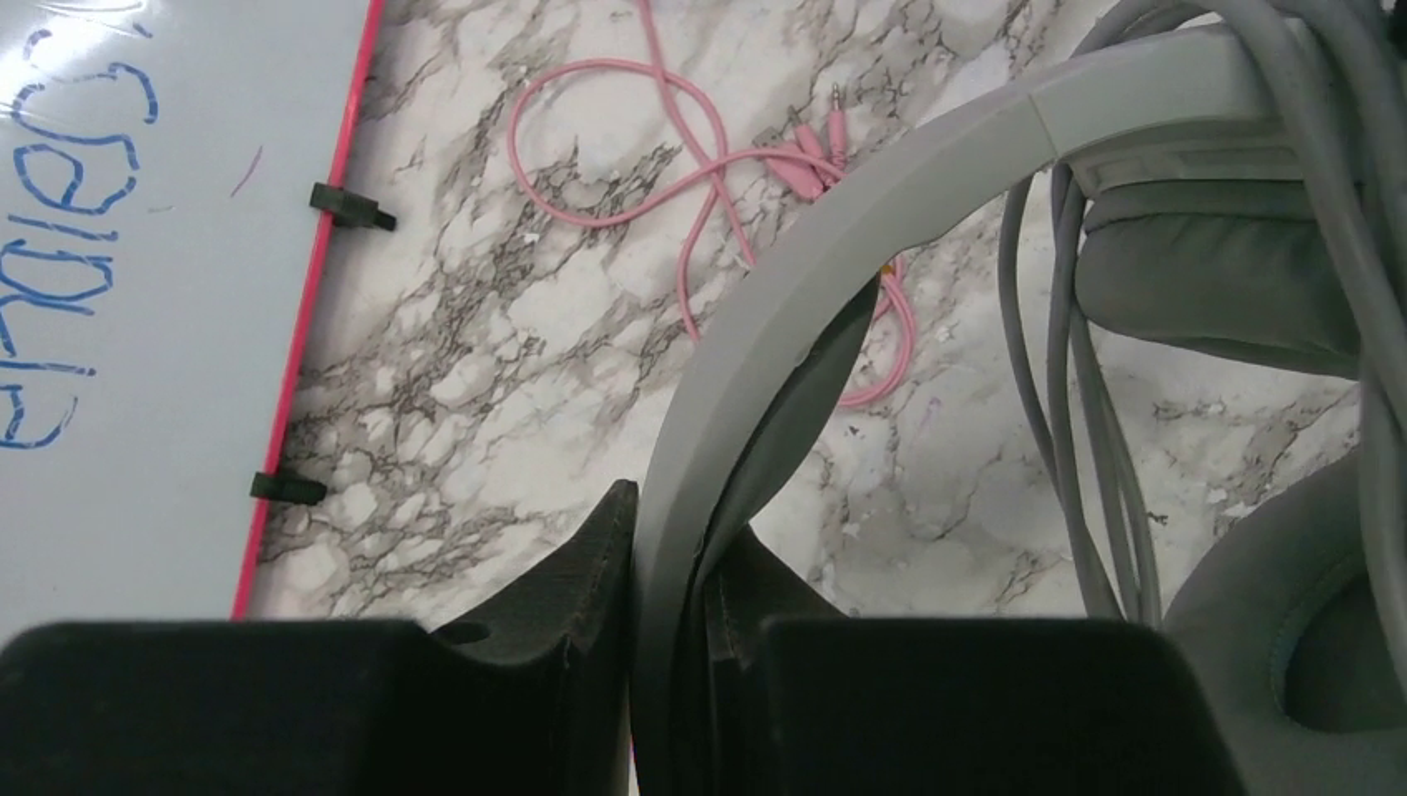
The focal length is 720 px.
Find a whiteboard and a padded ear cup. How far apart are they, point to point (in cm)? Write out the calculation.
Whiteboard: at (178, 106), depth ≈ 33.4 cm
Padded ear cup: at (1203, 272), depth ≈ 10.8 cm
Offset across the image ≈ 34.7 cm
Depth offset = 33.4 − 10.8 = 22.6 cm
Distance = √(offset across the image² + depth offset²) = √(34.7² + 22.6²) = 41.4 cm
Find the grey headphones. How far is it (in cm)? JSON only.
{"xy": [1218, 131], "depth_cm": 9.4}
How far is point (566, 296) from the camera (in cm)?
37.5
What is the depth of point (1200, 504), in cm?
31.1
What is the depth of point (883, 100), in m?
0.352
